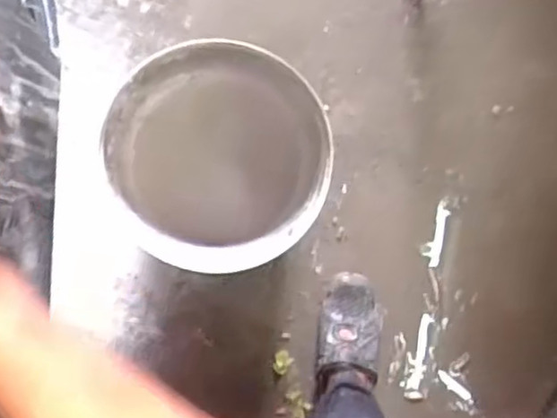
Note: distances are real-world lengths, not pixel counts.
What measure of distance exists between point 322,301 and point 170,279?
262 mm

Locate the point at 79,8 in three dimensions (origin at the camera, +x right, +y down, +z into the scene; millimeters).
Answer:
(-333, -336, 1145)

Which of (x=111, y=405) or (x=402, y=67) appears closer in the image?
(x=111, y=405)

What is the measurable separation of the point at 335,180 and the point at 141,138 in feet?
1.15

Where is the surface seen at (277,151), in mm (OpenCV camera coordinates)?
(-1, -91, 1063)

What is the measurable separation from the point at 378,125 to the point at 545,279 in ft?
1.45

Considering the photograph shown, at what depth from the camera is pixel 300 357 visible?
1.19 metres

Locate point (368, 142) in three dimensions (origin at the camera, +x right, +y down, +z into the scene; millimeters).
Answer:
(160, -119, 1192)

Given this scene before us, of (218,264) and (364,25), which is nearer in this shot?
(218,264)

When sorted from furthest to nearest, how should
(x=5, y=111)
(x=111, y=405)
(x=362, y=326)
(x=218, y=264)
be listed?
(x=362, y=326) > (x=218, y=264) > (x=5, y=111) > (x=111, y=405)

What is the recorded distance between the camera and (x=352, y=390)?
42.04 inches

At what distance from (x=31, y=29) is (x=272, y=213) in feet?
1.70

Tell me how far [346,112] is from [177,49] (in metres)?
0.39

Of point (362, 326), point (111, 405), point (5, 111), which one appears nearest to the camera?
point (111, 405)

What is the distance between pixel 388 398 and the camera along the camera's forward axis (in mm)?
1247

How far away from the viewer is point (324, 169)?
34.45 inches

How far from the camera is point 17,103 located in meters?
0.60

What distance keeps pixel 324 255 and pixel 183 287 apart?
0.821 ft

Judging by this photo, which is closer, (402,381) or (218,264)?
(218,264)

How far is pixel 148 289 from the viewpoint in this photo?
114.6 cm

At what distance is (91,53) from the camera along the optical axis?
3.772 ft

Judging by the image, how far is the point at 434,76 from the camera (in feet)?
3.98

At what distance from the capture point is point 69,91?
3.770 ft
